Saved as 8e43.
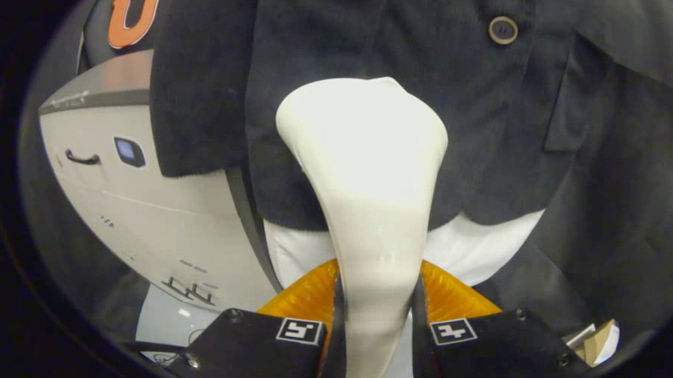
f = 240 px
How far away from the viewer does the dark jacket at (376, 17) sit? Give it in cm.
10.7 centimeters
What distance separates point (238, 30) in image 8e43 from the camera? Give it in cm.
11.8 centimeters
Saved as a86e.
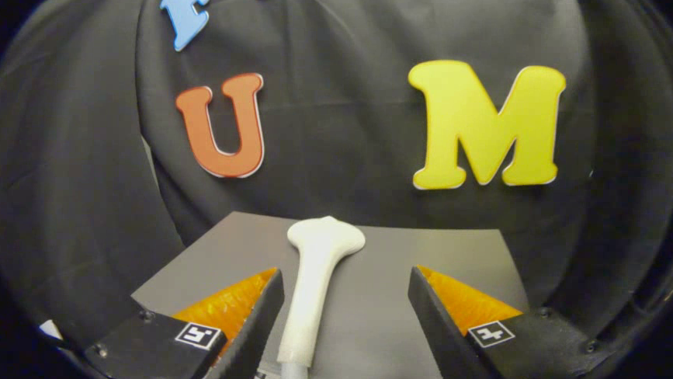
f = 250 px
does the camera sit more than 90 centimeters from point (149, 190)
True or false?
False
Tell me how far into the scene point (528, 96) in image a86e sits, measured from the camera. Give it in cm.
36.4 centimeters
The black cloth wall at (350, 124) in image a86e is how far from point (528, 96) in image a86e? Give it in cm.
39.6 centimeters
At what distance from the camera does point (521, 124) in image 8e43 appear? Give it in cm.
15.4 centimeters
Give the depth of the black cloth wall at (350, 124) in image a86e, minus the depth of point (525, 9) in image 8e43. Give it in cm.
42.2 centimeters
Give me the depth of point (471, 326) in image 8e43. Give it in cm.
6.1 centimeters
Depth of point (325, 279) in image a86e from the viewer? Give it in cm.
25.4 centimeters
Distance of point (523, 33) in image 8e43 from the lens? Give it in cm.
9.6 centimeters
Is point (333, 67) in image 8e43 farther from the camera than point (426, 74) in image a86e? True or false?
False
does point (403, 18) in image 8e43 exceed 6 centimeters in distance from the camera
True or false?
True
